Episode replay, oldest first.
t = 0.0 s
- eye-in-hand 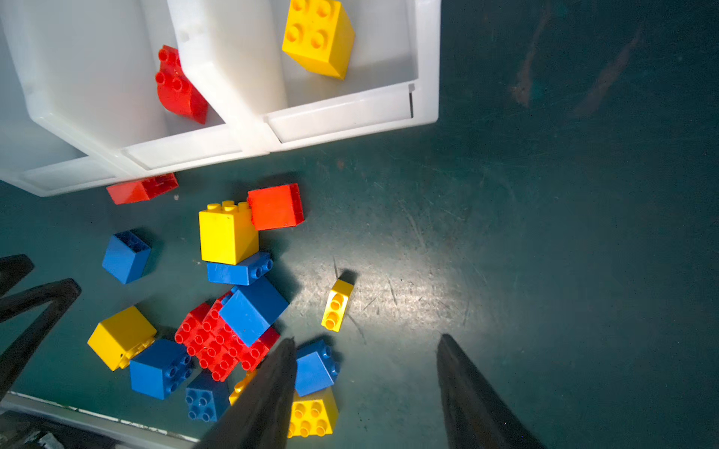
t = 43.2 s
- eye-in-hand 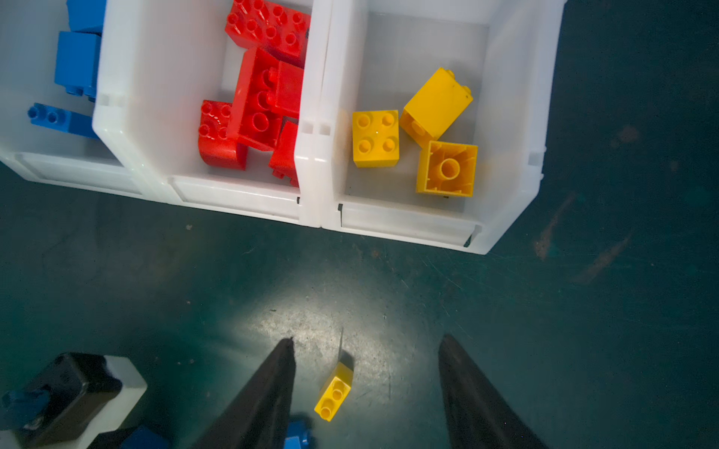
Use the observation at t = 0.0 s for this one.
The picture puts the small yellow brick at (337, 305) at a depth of 7.8 inches.
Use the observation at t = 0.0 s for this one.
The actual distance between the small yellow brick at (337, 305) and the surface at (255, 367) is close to 4.1 inches.
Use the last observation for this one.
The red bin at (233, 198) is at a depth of 7.1 inches.
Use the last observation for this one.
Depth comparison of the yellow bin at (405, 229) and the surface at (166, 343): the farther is the surface at (166, 343).
